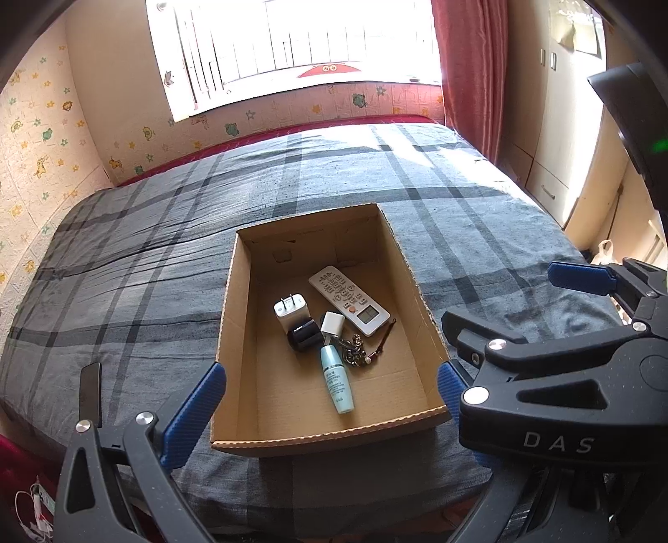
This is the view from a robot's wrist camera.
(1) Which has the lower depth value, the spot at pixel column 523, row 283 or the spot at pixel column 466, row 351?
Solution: spot at pixel column 466, row 351
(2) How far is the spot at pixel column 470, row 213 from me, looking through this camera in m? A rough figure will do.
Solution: 0.50
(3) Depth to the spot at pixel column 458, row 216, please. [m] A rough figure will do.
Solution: 0.49
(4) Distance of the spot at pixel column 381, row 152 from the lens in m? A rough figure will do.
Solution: 0.73
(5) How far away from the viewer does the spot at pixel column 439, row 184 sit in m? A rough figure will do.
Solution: 0.59
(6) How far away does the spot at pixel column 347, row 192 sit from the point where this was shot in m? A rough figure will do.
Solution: 0.60
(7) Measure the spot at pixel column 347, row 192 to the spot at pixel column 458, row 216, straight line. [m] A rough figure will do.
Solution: 0.27
